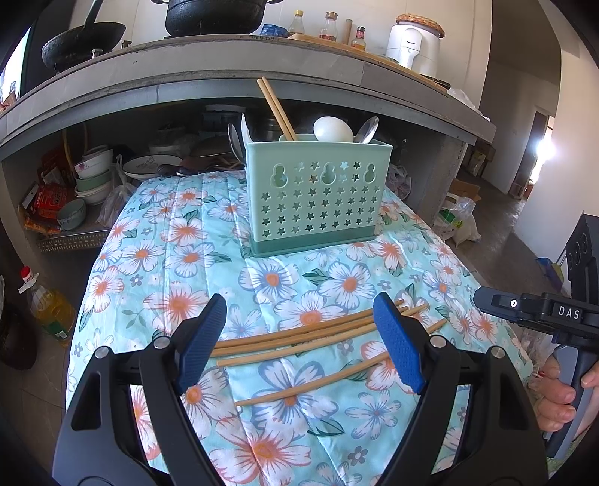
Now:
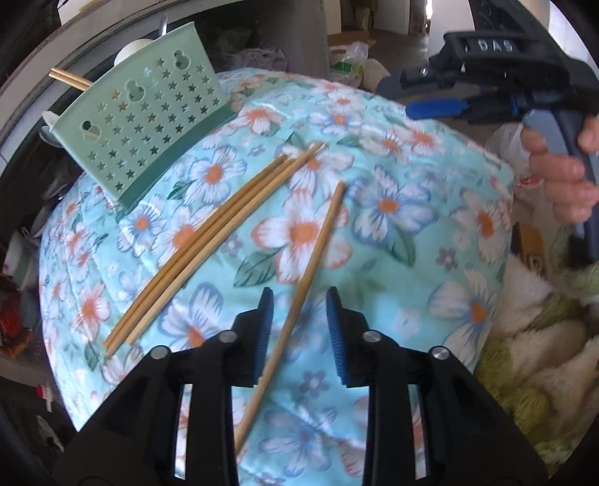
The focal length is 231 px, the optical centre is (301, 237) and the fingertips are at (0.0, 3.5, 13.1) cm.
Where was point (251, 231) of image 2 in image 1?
[362, 344]
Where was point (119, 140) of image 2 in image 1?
[292, 201]
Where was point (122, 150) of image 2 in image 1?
[289, 211]
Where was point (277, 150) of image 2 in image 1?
[398, 293]
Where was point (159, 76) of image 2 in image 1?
[349, 176]
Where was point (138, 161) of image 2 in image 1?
[293, 227]
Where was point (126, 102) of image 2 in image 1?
[317, 178]
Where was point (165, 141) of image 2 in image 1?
[320, 227]
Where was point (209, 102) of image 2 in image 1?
[365, 218]
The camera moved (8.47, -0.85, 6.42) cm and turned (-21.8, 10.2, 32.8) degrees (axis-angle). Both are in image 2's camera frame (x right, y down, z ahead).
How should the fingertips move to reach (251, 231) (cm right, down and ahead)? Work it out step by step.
Same point in image 1: (362, 344)
Lens distortion: too large to triangulate
Depth ≈ 16.8 cm
Right of the camera = (x - centre x) × depth / focal length = (251 - 301) × 16.8 / 231 = -3.6 cm
Down from the camera = (y - centre y) × depth / focal length = (231 - 237) × 16.8 / 231 = -0.4 cm
Offset = (right, down, depth) - fingertips = (-3.6, -0.4, 16.8) - (0.0, 3.5, 13.1) = (-3.6, -3.9, 3.7) cm
Between the fingers? no
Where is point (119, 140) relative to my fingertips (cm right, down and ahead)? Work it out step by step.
Same point in image 1: (292, 201)
Lens distortion: too large to triangulate
Depth ≈ 16.3 cm
Right of the camera ≈ -18.5 cm
Down from the camera ≈ -9.9 cm
Offset = (right, down, depth) - fingertips = (-18.5, -9.9, 16.3) - (0.0, 3.5, 13.1) = (-18.5, -13.4, 3.2) cm
Between the fingers? no
